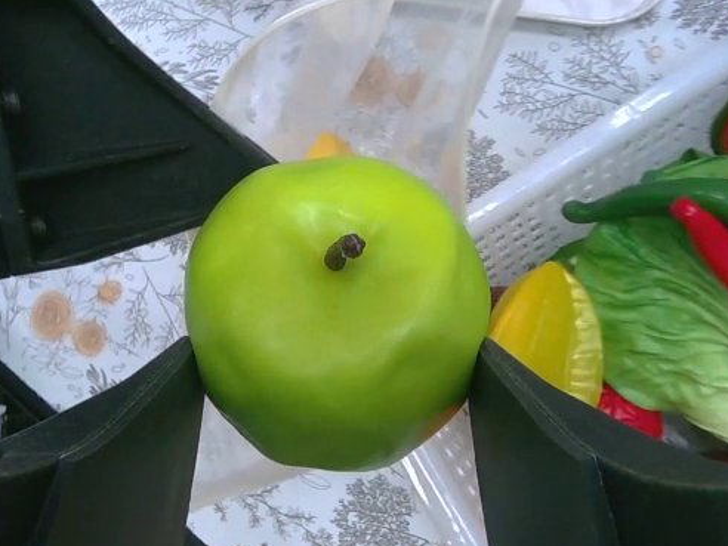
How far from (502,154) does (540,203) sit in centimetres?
11.1

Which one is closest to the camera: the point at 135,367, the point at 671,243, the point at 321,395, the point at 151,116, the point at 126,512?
the point at 126,512

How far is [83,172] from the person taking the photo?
0.145m

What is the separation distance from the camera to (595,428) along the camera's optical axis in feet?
0.289

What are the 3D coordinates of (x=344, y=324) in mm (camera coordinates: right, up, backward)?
(-4, -10, -116)

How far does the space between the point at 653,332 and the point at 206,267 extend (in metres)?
0.228

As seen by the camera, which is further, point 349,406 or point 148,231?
point 148,231

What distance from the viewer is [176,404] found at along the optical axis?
111 millimetres

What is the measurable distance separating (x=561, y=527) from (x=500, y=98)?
0.354 m

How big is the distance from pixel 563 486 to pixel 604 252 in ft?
0.726

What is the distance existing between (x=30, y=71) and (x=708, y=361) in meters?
0.286

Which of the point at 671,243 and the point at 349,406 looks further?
the point at 671,243

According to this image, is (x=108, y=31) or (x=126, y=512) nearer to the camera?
(x=126, y=512)

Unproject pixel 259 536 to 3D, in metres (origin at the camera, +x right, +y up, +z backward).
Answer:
(-0.072, -0.181, -0.393)

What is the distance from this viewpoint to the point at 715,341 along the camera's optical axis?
0.266m

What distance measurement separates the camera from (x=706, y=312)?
0.867 feet

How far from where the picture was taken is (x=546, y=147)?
0.383 meters

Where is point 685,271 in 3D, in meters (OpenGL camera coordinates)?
(0.145, 0.001, -0.265)

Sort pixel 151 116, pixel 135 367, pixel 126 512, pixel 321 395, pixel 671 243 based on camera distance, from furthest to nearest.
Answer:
pixel 135 367 > pixel 671 243 > pixel 151 116 > pixel 321 395 > pixel 126 512

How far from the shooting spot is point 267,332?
11.6cm

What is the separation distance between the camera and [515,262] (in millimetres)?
332

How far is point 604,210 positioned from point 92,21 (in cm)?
22.3

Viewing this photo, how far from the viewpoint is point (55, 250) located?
0.463 ft
